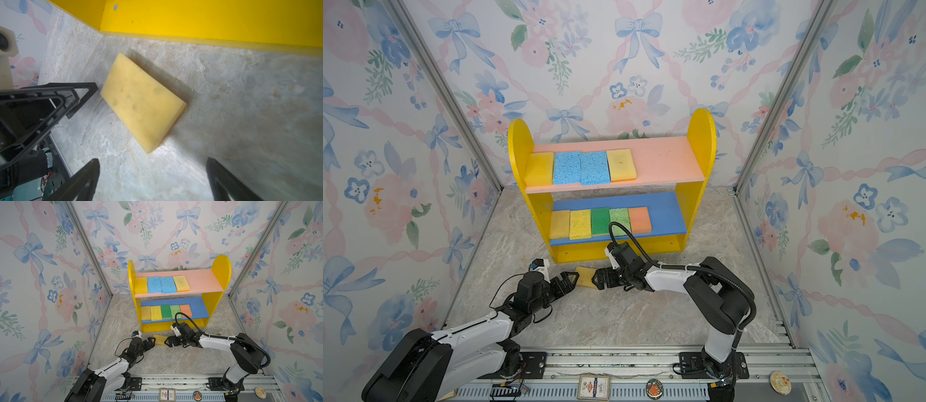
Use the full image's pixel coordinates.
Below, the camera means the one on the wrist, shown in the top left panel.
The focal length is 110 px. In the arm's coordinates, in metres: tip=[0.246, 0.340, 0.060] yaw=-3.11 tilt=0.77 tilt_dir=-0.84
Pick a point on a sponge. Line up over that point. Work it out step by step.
Sponge: at (141, 102)
Where the gripper would land: (172, 149)
Error right in the image ≈ -0.029 m
Error up in the image ≈ 0.052 m
Image right, in the arm's axes = (cos(yaw), sin(yaw)) = (cos(-3.11), sin(-3.11)) = (-1.000, -0.032)
Image up, in the arm's axes = (-sin(yaw), cos(yaw)) = (0.032, -1.000)
Move = error right · image right + error up · image up = -0.029 · (-1.000, -0.032) + 0.052 · (0.032, -1.000) = (0.031, -0.051) m
New position = tip + move = (0.246, 0.340) + (0.031, -0.051) = (0.277, 0.289) m
Distance to move = √(0.031² + (-0.051)²) = 0.060 m
Lined up before moving (within 0.02 m)? 0.060 ≥ 0.02, so no
